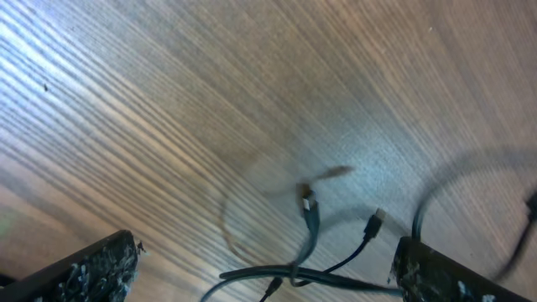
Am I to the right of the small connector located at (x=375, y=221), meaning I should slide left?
no
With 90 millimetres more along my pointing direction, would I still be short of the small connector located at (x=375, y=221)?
yes
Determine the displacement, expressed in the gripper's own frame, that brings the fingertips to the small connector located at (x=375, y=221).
104 millimetres to the right, 104 millimetres down and 135 millimetres forward
